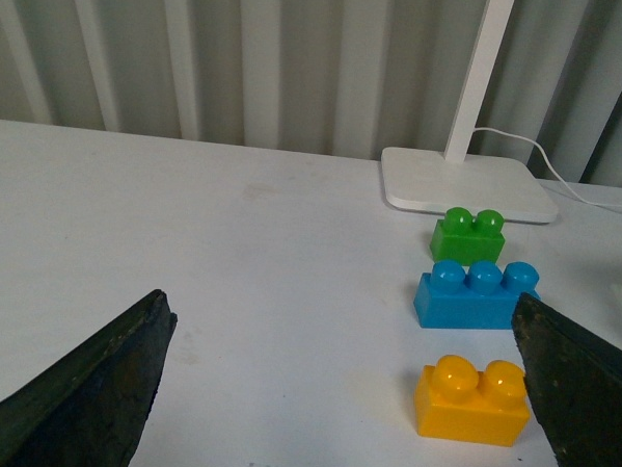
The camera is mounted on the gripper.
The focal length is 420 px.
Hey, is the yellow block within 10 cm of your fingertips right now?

no

